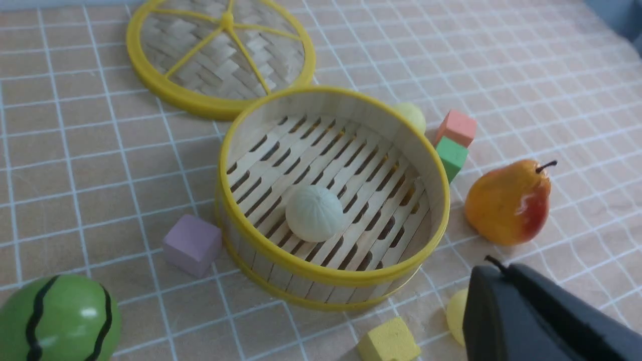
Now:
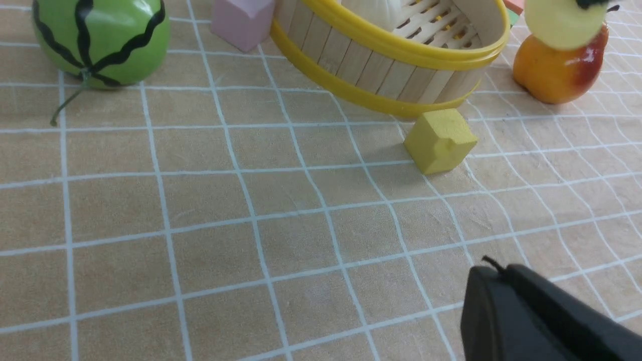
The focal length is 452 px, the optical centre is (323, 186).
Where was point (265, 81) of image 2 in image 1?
[219, 309]
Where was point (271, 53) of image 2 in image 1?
[224, 270]
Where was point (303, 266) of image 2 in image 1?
out of view
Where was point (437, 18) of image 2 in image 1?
[385, 180]
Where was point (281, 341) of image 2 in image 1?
out of view
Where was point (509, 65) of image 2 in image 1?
[462, 202]
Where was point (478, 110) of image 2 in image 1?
[429, 279]
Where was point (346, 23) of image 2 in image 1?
[285, 264]
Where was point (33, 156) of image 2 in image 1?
out of view
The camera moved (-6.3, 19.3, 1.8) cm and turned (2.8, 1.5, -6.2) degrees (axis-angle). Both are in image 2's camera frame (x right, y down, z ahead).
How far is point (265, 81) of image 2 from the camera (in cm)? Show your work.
Same point in image 1: (219, 309)
Lens distortion: small
Corrected for the turn = (219, 309) rotated by (-2.8, -1.5, 6.2) degrees = (191, 321)
Parallax in y = 321 - 81 = 240 px
Pixels from centre = 321 - 186 = 135 px
Depth = (focal length * move down - pixels from centre * move ahead) / parallax = (452 * 19.3 - 135 * 1.8) / 240 = (8723.6 - 243) / 240 = 8480.6 / 240 = 35.3 cm
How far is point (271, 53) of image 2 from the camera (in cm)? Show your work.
Same point in image 1: (224, 270)
Lens distortion: small
Corrected for the turn = (224, 270) rotated by (-2.8, -1.5, 6.2) degrees = (201, 282)
Parallax in y = 282 - 53 = 229 px
Pixels from centre = 282 - 186 = 96 px
Depth = (focal length * move down - pixels from centre * move ahead) / parallax = (452 * 19.3 - 96 * 1.8) / 229 = (8723.6 - 172.8) / 229 = 8550.8 / 229 = 37.3 cm
